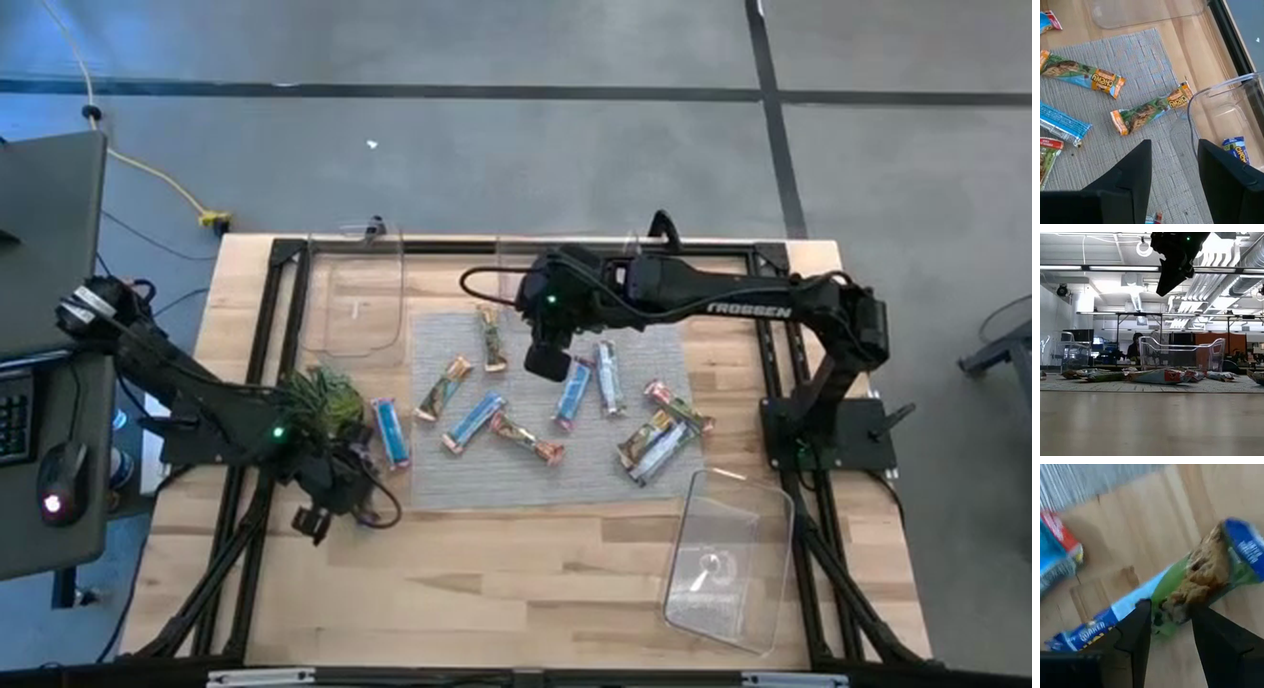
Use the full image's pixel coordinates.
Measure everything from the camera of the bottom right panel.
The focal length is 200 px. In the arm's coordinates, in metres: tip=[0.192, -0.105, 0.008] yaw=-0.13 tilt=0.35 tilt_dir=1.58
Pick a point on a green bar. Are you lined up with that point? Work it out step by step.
Green bar: pixel (1217, 570)
Going straight down, the gripper lands at: (1174, 613)
Gap right in the picture ~ 0.022 m
Gap up in the picture ~ 0.023 m
Picture right, in the arm's axes = (cos(yaw), sin(yaw)) = (cos(-0.13), sin(-0.13)) = (0.992, -0.130)
Picture up, in the arm's axes = (-sin(yaw), cos(yaw)) = (0.130, 0.992)
Move = gap right * picture right + gap up * picture up = 0.022 * (0.992, -0.130) + 0.023 * (0.130, 0.992) = (0.025, 0.020) m
Goal = tip + move = (0.192, -0.105) + (0.025, 0.020) = (0.217, -0.085) m
Distance to move = sqrt(0.025**2 + 0.020**2) = 0.032 m
Lined up (within 0.02 m)? 0.032 >= 0.02, so no
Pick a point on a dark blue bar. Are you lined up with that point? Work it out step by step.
Dark blue bar: pixel (1083, 635)
Going straight down, the gripper lands at: (1174, 613)
Gap right in the picture ~ -0.049 m
Gap up in the picture ~ -0.012 m
Picture right, in the arm's axes = (cos(yaw), sin(yaw)) = (cos(-0.13), sin(-0.13)) = (0.992, -0.130)
Picture up, in the arm's axes = (-sin(yaw), cos(yaw)) = (0.130, 0.992)
Move = gap right * picture right + gap up * picture up = -0.049 * (0.992, -0.130) + (-0.012) * (0.130, 0.992) = (-0.050, -0.006) m
Goal = tip + move = (0.192, -0.105) + (-0.050, -0.006) = (0.142, -0.111) m
Distance to move = sqrt((-0.050)**2 + (-0.006)**2) = 0.050 m
Lined up (within 0.02 m)? 0.050 >= 0.02, so no
